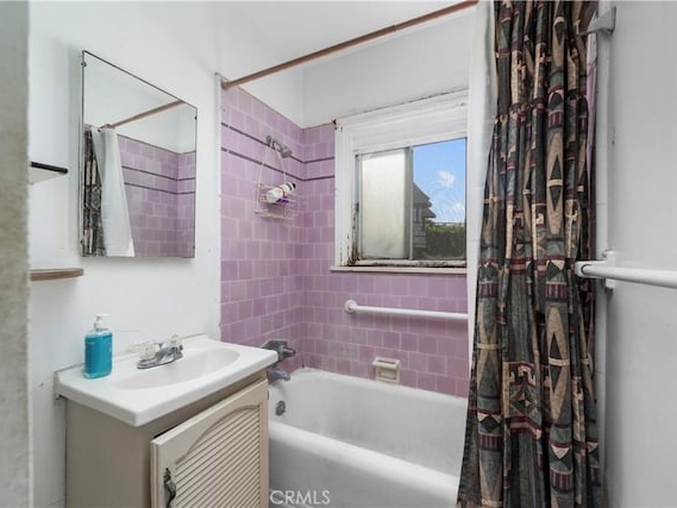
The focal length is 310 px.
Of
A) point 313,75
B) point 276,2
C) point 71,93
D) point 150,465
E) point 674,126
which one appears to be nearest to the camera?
point 674,126

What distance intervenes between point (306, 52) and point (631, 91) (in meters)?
1.82

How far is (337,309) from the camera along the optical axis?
210 cm

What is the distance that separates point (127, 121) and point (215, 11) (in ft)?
2.66

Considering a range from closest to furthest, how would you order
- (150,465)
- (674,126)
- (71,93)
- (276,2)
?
(674,126)
(150,465)
(71,93)
(276,2)

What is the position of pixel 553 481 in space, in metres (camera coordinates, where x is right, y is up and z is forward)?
(0.59, -0.62, 0.83)

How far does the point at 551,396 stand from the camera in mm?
850

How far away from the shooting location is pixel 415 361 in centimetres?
185

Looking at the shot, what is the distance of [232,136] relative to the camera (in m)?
1.68

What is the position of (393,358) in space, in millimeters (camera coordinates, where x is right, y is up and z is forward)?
(344, -647, 1918)

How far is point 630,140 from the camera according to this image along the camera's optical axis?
0.72 meters

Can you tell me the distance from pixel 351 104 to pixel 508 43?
1.20 m

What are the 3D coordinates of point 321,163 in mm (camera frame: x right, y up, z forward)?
(-108, 620, 2140)

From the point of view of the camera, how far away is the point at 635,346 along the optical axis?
683mm

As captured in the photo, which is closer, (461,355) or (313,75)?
(461,355)

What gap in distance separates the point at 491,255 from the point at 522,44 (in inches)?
26.2

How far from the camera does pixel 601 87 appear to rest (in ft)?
2.73

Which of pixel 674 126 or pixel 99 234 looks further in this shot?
pixel 99 234

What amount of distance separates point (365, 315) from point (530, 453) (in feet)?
3.90

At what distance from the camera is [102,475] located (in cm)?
92

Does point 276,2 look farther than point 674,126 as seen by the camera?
Yes

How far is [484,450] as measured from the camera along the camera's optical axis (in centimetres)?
95

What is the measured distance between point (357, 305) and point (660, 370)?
151 cm
